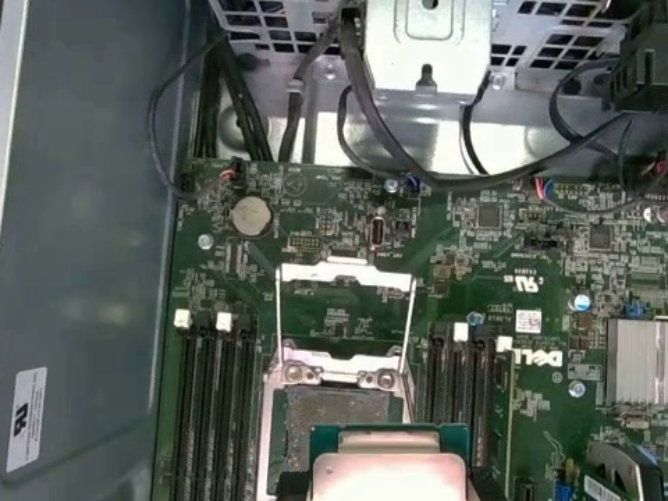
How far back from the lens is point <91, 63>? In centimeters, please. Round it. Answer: 20 centimeters.
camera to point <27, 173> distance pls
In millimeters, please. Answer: 168 millimeters.
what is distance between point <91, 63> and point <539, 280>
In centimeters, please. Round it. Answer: 22 centimeters.
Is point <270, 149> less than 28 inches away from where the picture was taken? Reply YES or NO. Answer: YES.
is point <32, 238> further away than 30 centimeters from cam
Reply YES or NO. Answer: NO.
